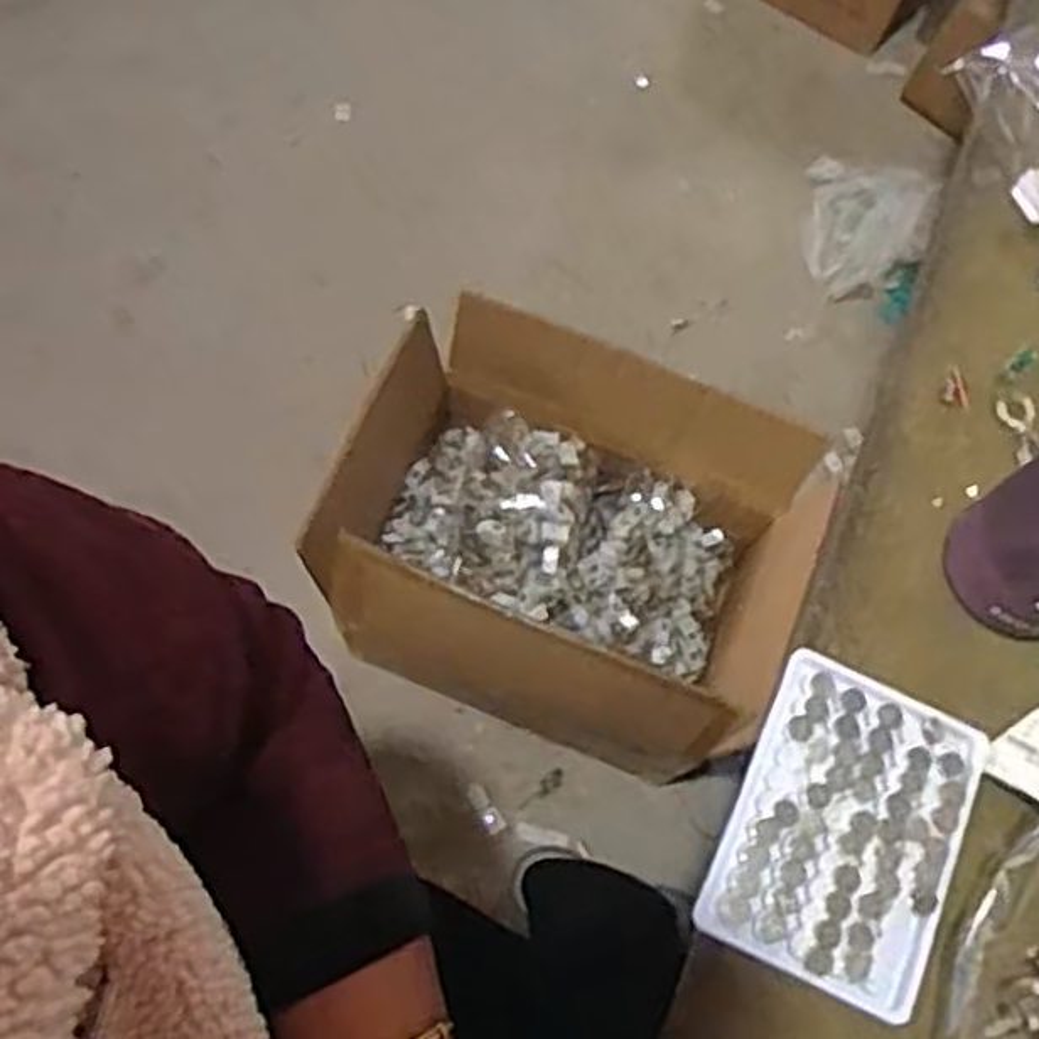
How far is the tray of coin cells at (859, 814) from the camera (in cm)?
46.3
